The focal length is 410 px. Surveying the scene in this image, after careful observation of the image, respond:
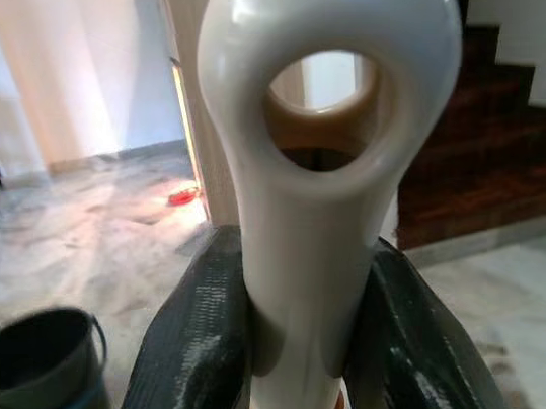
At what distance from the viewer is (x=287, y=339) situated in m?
0.069

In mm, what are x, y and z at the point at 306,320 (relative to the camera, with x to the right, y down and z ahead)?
(5, 18, 66)

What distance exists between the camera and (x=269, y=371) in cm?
7.6

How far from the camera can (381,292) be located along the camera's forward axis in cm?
6.9

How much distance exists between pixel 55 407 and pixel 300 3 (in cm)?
102.7

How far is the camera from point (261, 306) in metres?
0.066

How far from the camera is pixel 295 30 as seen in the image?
2.41 inches

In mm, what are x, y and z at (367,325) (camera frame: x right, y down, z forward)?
(16, 21, 72)

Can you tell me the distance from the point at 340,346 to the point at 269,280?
0.072ft

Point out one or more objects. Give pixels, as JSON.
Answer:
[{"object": "broom", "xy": [291, 202]}]

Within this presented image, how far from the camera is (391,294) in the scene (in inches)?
2.68

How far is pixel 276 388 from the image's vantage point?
0.262 ft

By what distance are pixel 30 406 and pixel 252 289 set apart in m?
0.990

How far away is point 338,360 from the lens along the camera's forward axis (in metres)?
0.078

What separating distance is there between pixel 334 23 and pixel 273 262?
0.036 m
